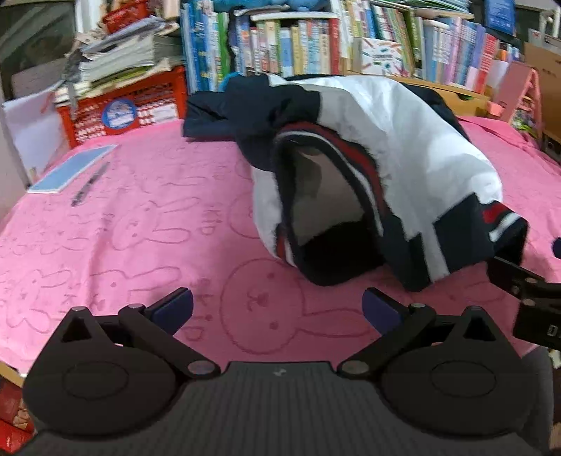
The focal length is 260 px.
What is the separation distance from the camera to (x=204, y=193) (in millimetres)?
282

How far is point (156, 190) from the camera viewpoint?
0.970 feet

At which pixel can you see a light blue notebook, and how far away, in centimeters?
(73,168), 40.4 centimeters

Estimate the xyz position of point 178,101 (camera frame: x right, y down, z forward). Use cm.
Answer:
(-22.6, -28.1, 51.0)

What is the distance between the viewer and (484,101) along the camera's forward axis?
1.688ft

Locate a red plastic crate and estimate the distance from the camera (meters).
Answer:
[140,102], 0.495 meters

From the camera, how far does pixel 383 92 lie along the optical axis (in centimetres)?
32.4

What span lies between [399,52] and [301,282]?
0.622m

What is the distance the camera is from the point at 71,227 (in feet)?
0.821

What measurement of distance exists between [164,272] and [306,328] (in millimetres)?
119

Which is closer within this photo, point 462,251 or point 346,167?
point 346,167

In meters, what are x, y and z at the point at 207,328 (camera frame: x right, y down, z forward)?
(-0.047, 0.065, 0.157)

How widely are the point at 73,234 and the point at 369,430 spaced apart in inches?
13.04

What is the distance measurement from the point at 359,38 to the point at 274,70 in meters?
0.220

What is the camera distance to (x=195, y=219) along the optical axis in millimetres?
246

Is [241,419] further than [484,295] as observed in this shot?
No

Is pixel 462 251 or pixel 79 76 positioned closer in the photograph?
pixel 462 251

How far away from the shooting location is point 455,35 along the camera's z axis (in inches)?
17.36

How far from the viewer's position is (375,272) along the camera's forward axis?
0.184 m

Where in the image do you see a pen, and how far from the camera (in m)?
(89, 184), 0.332 m
